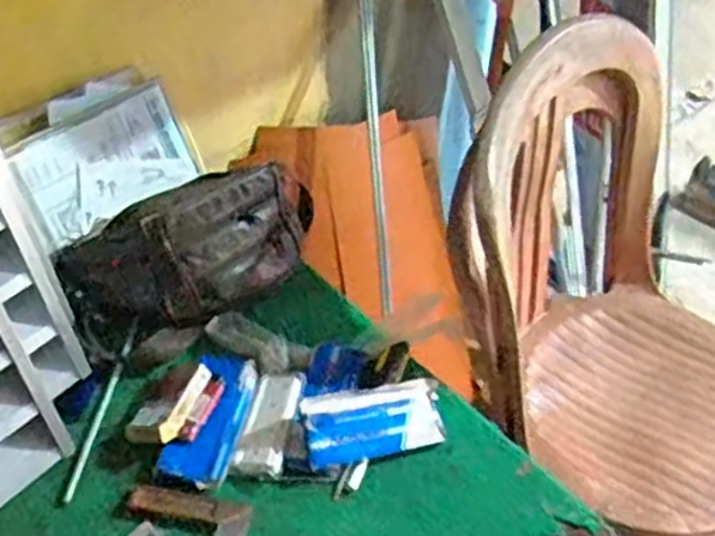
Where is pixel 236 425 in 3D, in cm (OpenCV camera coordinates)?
(-12.0, 15.5, 85.8)

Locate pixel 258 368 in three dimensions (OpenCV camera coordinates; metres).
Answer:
(-0.103, 0.105, 0.907)

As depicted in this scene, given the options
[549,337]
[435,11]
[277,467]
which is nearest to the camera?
[277,467]

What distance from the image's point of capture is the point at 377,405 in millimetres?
870

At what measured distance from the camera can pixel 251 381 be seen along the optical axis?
89.2 centimetres

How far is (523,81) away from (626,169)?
335mm

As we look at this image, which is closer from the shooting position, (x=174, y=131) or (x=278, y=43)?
(x=174, y=131)

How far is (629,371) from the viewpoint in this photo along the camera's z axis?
1.184 m

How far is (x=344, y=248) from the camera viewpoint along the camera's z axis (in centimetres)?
134.9

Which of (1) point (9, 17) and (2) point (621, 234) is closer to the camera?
(1) point (9, 17)

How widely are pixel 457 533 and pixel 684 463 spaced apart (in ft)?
1.363

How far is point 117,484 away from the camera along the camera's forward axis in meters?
0.823

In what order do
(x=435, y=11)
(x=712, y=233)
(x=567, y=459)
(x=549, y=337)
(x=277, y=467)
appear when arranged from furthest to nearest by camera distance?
(x=712, y=233) → (x=435, y=11) → (x=549, y=337) → (x=567, y=459) → (x=277, y=467)

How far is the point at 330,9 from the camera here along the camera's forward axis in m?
1.210

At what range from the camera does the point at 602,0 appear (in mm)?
1307

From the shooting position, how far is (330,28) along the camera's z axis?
123.7 centimetres

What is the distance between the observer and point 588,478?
106.4 cm

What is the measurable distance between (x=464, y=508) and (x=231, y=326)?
31.4 cm

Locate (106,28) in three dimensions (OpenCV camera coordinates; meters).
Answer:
(-0.280, -0.266, 0.970)

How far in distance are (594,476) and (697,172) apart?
1186mm

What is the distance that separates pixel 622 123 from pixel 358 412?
1.718 ft

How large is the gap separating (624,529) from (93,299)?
66.8cm

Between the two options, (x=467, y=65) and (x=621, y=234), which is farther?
(x=467, y=65)
